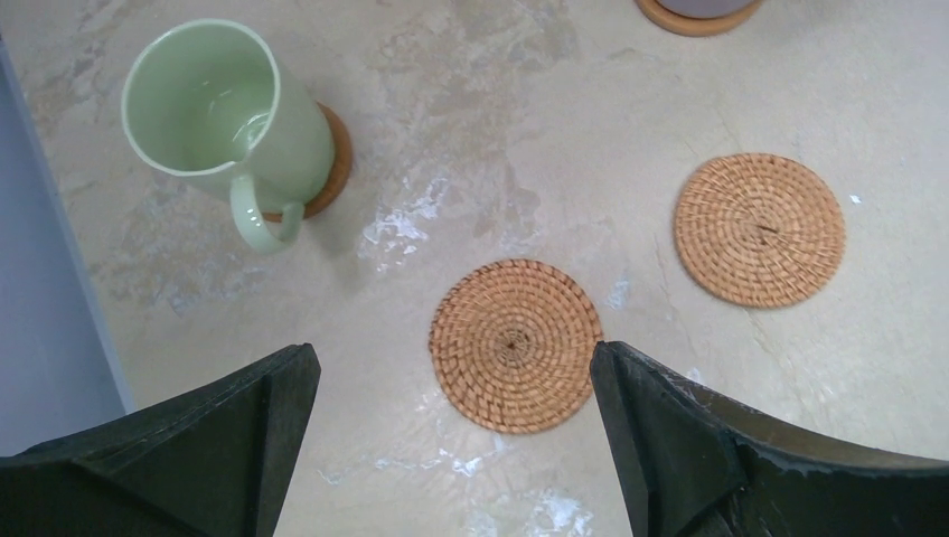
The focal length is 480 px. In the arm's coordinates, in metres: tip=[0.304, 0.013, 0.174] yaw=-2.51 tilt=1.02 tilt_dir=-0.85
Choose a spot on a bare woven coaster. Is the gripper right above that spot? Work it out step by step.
Bare woven coaster: pixel (515, 335)
Where the gripper would land: (503, 359)
Error right in the image ≈ 0.008 m
Error up in the image ≈ 0.015 m
Image right, in the arm's axes = (cos(yaw), sin(yaw)) = (cos(-2.51), sin(-2.51)) = (-0.807, -0.590)
Image up, in the arm's axes = (-sin(yaw), cos(yaw)) = (0.590, -0.807)
Move = error right × image right + error up × image up = 0.008 × (-0.807, -0.590) + 0.015 × (0.590, -0.807) = (0.002, -0.017) m
Goal = tip + move = (0.304, 0.013) + (0.002, -0.017) = (0.306, -0.004) m
Length of the move = √(0.002² + (-0.017)²) = 0.017 m
Lined up (within 0.02 m)? 0.017 < 0.02, so yes
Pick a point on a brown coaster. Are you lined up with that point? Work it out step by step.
Brown coaster: pixel (759, 218)
Where the gripper would land: (503, 359)
Error right in the image ≈ 0.158 m
Error up in the image ≈ 0.085 m
Image right, in the arm's axes = (cos(yaw), sin(yaw)) = (cos(-2.51), sin(-2.51)) = (-0.807, -0.590)
Image up, in the arm's axes = (-sin(yaw), cos(yaw)) = (0.590, -0.807)
Move = error right × image right + error up × image up = 0.158 × (-0.807, -0.590) + 0.085 × (0.590, -0.807) = (-0.077, -0.162) m
Goal = tip + move = (0.304, 0.013) + (-0.077, -0.162) = (0.227, -0.149) m
Length of the move = √((-0.077)² + (-0.162)²) = 0.179 m
Lined up (within 0.02 m)? 0.179 ≥ 0.02, so no
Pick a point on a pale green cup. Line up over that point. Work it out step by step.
Pale green cup: pixel (225, 125)
Where the gripper would land: (503, 359)
Error right in the image ≈ -0.176 m
Error up in the image ≈ 0.149 m
Image right, in the arm's axes = (cos(yaw), sin(yaw)) = (cos(-2.51), sin(-2.51)) = (-0.807, -0.590)
Image up, in the arm's axes = (-sin(yaw), cos(yaw)) = (0.590, -0.807)
Move = error right × image right + error up × image up = -0.176 × (-0.807, -0.590) + 0.149 × (0.590, -0.807) = (0.230, -0.016) m
Goal = tip + move = (0.304, 0.013) + (0.230, -0.016) = (0.534, -0.003) m
Length of the move = √(0.230² + (-0.016)²) = 0.231 m
Lined up to begin with (within 0.02 m)? 0.231 ≥ 0.02, so no
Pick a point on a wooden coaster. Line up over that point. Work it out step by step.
Wooden coaster: pixel (689, 27)
Where the gripper would land: (503, 359)
Error right in the image ≈ 0.125 m
Error up in the image ≈ 0.216 m
Image right, in the arm's axes = (cos(yaw), sin(yaw)) = (cos(-2.51), sin(-2.51)) = (-0.807, -0.590)
Image up, in the arm's axes = (-sin(yaw), cos(yaw)) = (0.590, -0.807)
Move = error right × image right + error up × image up = 0.125 × (-0.807, -0.590) + 0.216 × (0.590, -0.807) = (0.027, -0.248) m
Goal = tip + move = (0.304, 0.013) + (0.027, -0.248) = (0.331, -0.235) m
Length of the move = √(0.027² + (-0.248)²) = 0.249 m
Lined up to begin with (within 0.02 m)? 0.249 ≥ 0.02, so no
